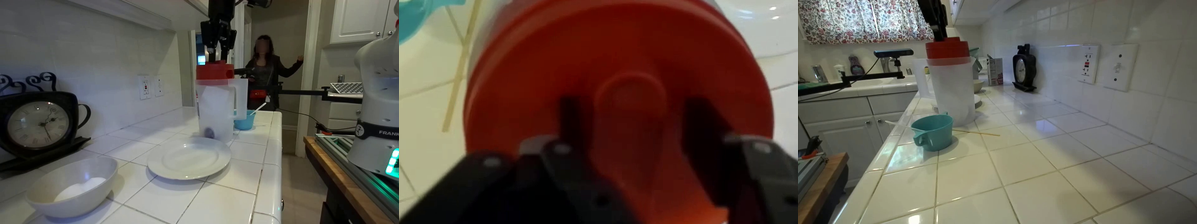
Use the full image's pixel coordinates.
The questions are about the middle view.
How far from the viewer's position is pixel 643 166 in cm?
17.1

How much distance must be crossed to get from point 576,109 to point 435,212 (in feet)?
0.212

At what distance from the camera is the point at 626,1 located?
6.02 inches

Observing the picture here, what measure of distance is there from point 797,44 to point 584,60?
1.106ft

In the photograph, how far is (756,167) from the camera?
123 mm

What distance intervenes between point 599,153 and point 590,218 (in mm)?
72

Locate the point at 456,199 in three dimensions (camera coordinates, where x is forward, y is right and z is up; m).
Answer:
(0.103, -0.031, -0.019)

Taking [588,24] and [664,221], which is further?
[664,221]

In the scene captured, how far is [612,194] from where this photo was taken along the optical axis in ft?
0.333

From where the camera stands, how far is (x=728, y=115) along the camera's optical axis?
0.177 m

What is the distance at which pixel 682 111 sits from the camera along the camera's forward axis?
0.562ft

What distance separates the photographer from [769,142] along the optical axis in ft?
0.442

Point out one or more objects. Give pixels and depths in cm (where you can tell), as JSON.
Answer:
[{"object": "lid", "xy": [550, 53], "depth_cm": 15.5}, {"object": "thin stick", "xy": [467, 47]}]

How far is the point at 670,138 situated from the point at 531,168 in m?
0.064

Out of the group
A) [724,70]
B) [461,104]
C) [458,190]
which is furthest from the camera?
[461,104]

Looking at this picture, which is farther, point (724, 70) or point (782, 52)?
point (782, 52)

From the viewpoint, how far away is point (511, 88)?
0.518 feet

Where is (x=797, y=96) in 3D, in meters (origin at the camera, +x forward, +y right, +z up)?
(0.481, 0.192, 0.016)
